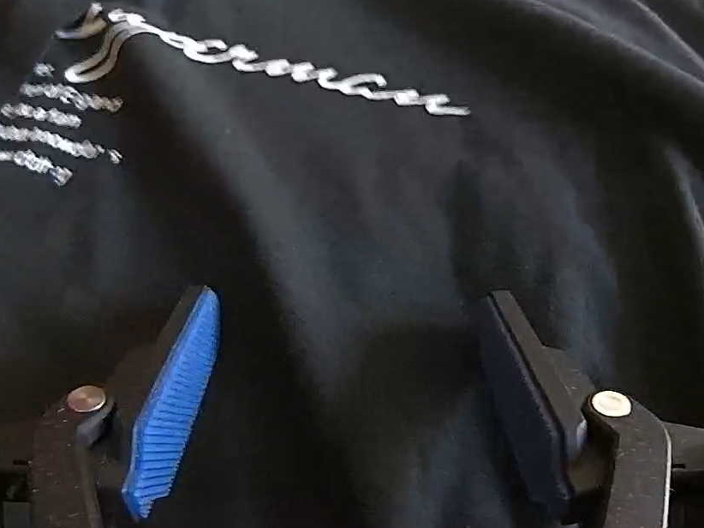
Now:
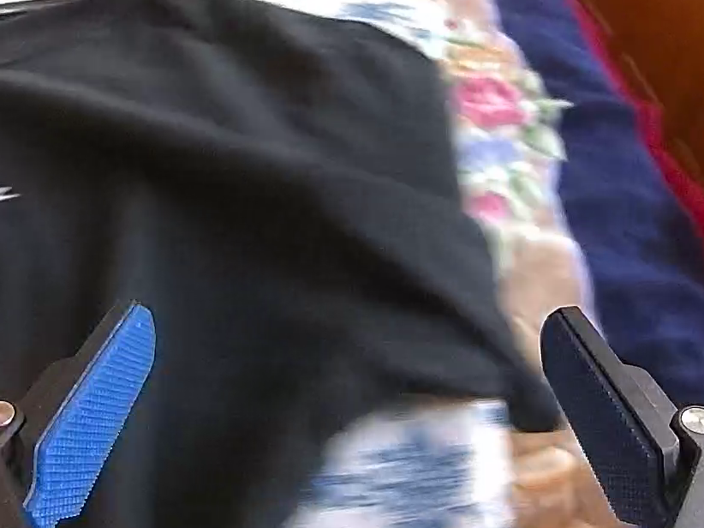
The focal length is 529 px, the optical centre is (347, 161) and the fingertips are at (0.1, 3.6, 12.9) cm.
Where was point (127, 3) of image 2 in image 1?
out of view
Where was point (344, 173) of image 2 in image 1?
out of view
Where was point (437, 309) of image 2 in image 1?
out of view
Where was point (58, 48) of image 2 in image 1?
out of view
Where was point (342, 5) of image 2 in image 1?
out of view
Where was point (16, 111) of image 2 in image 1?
[426, 4]
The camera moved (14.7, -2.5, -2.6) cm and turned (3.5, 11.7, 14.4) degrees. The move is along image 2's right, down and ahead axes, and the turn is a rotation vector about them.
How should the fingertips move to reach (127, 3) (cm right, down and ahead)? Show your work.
Same point in image 1: out of view, so can't triangulate
Estimated depth: about 29.3 cm
Right of the camera: about -13.5 cm
Down from the camera: about -9.6 cm
From the fingertips = (right, down, depth) - fingertips = (-13.5, -9.6, 29.3) - (0.1, 3.6, 12.9) = (-13.6, -13.2, 16.4) cm
Between the fingers? no
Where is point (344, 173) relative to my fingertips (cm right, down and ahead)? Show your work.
Same point in image 1: out of view, so can't triangulate
Estimated depth: about 18.7 cm
Right of the camera = (x - centre x) * depth / focal length = (344 - 347) * 18.7 / 529 = -0.1 cm
Down from the camera = (y - centre y) * depth / focal length = (173 - 161) * 18.7 / 529 = 0.4 cm
From the fingertips = (right, down, depth) - fingertips = (-0.1, 0.4, 18.7) - (0.1, 3.6, 12.9) = (-0.2, -3.2, 5.8) cm
Between the fingers? no
